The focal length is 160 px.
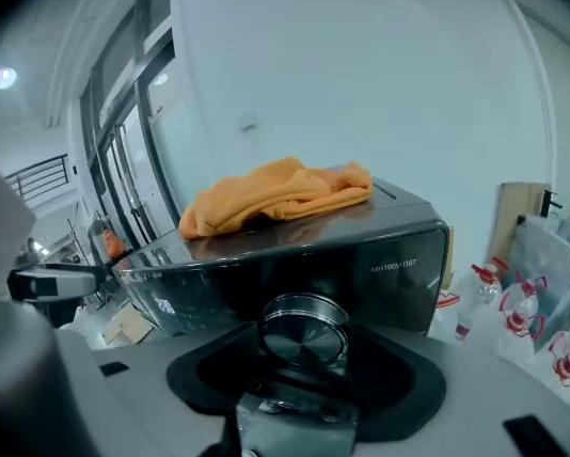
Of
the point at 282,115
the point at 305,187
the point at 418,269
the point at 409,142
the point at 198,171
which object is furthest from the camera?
the point at 198,171

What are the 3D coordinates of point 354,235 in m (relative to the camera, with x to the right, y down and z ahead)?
(0.045, 0.004, 0.099)

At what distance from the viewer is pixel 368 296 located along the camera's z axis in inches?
3.59

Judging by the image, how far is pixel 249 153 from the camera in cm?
86.7

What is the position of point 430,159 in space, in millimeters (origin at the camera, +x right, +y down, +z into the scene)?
(685, -351, 578)

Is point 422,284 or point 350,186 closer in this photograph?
point 422,284

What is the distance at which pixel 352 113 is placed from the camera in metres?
0.64

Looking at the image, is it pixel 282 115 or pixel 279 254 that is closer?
pixel 279 254

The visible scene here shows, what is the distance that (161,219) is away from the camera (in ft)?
6.03

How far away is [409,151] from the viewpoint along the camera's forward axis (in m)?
0.61

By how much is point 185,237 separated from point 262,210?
127mm

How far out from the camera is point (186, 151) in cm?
136.3

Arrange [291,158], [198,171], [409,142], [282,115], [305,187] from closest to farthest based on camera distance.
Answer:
1. [305,187]
2. [291,158]
3. [409,142]
4. [282,115]
5. [198,171]

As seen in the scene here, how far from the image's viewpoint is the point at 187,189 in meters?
1.53

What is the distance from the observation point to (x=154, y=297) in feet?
0.56

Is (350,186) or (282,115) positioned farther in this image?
(282,115)

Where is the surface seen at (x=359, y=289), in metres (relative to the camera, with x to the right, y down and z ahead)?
(0.048, 0.039, 0.093)

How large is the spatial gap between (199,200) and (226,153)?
886 mm

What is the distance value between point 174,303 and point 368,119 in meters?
0.91

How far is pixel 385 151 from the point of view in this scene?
2.122 feet

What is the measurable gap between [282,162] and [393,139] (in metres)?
0.73

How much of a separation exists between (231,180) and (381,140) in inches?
30.64

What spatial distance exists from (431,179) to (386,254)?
869 millimetres
